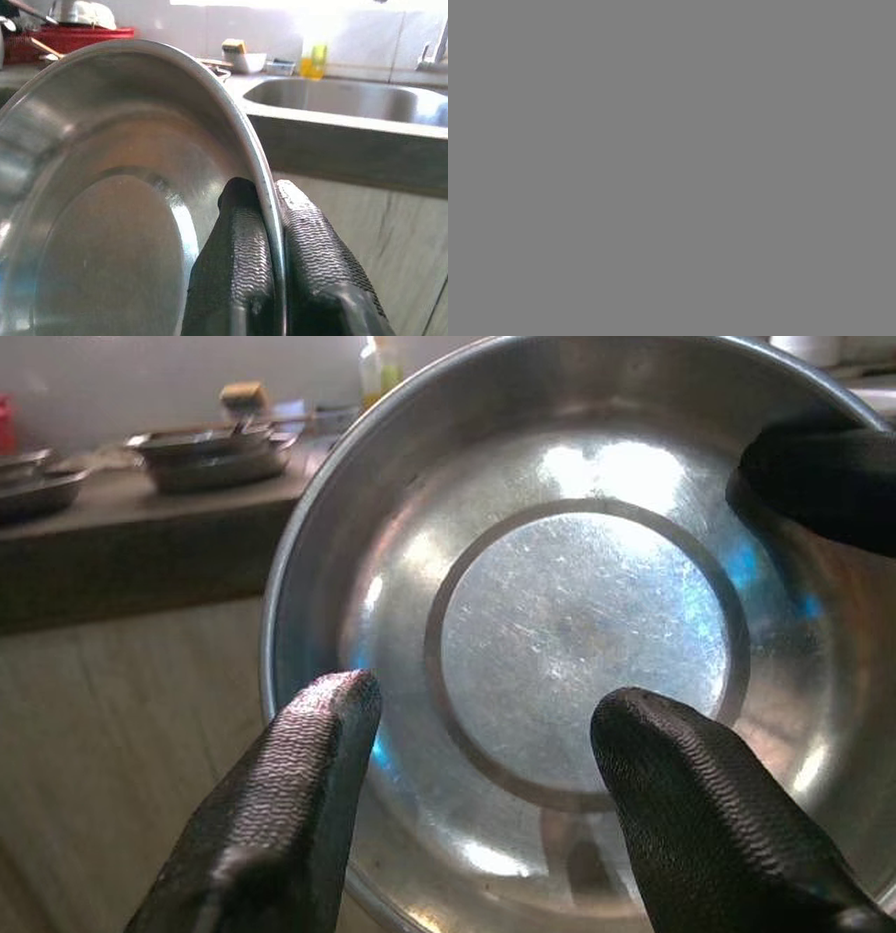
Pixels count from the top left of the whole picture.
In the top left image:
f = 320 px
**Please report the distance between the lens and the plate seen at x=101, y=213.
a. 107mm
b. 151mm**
b. 151mm

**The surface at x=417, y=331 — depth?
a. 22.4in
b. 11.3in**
a. 22.4in

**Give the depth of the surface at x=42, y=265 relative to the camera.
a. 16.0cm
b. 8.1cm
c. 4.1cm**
a. 16.0cm

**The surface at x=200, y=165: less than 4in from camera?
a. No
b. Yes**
a. No

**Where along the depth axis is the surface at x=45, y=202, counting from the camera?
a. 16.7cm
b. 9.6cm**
a. 16.7cm

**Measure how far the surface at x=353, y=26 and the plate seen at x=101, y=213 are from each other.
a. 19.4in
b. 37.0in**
b. 37.0in

